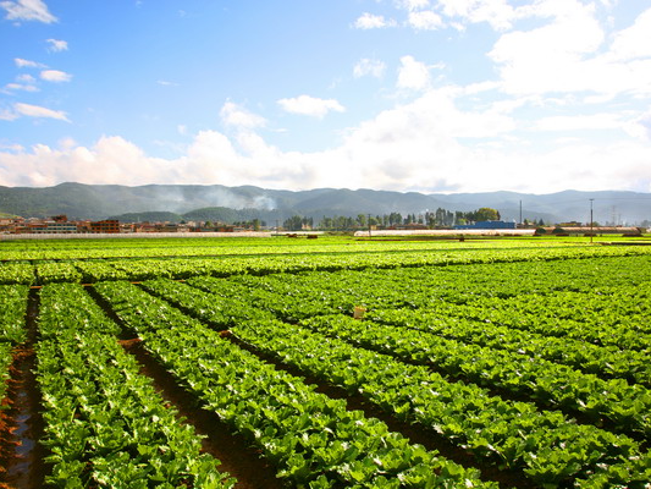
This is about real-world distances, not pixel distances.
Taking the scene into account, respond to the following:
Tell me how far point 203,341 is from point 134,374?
214 centimetres

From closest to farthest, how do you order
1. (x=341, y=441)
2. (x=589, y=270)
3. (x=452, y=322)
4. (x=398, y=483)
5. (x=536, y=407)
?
(x=398, y=483), (x=341, y=441), (x=536, y=407), (x=452, y=322), (x=589, y=270)

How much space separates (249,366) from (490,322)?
804cm

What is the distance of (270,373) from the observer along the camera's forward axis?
8.49m

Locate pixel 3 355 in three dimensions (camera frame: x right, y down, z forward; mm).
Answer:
(-7390, 2535, 9898)

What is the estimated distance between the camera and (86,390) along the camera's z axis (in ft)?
25.3

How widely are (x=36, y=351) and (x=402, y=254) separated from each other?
111 ft

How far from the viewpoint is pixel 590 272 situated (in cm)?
2633

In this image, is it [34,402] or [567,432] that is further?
[34,402]

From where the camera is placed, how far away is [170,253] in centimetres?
4262

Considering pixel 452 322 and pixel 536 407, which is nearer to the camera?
pixel 536 407

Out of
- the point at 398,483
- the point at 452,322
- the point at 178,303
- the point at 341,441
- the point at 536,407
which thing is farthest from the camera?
the point at 178,303

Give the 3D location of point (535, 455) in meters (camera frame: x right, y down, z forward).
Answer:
(2.71, 2.72, 5.72)

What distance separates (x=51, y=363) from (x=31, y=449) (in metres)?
2.58

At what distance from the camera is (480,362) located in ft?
29.9

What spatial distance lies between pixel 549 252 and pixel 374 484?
42809mm

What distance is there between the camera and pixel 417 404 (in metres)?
7.21

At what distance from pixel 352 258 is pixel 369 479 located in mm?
31145

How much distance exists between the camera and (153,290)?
21.0m

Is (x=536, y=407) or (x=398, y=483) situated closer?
(x=398, y=483)

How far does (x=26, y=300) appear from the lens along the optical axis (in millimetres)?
17694

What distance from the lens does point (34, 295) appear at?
841 inches

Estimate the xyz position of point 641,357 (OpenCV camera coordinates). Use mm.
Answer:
(6727, 2408, 9489)
